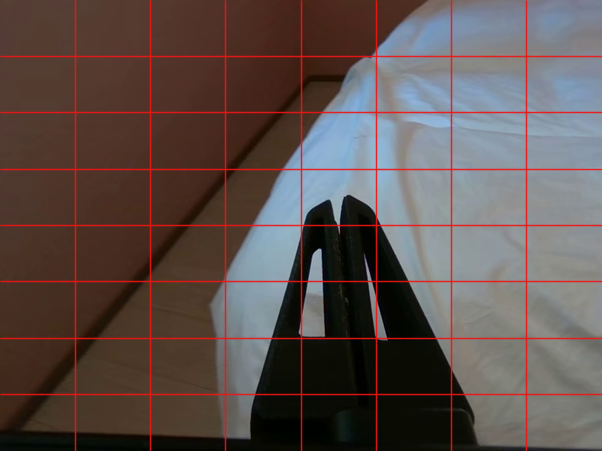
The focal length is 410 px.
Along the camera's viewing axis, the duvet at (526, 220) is 0.47m out.
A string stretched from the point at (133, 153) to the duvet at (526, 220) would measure 1.11m.
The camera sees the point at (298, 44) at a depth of 2.29m.
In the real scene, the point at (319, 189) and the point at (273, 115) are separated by 1.60m, point to point.
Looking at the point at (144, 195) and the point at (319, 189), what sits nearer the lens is the point at (319, 189).
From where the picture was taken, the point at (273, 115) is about 2.09m away.
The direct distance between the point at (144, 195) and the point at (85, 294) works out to 0.35m.
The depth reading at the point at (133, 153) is 1.25m.
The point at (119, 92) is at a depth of 1.17m.
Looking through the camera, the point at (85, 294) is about 1.14m away.
